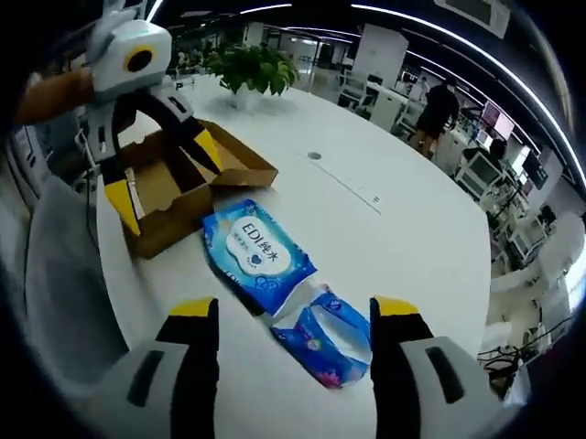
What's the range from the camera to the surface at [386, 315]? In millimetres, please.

approximately 78 millimetres

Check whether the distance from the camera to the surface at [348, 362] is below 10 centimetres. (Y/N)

N

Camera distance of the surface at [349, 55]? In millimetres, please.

approximately 3840 millimetres

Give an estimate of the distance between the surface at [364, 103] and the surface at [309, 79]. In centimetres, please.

approximately 262.0 centimetres

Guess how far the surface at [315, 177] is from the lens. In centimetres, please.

approximately 47.0 centimetres

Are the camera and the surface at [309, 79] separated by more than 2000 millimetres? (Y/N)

Y

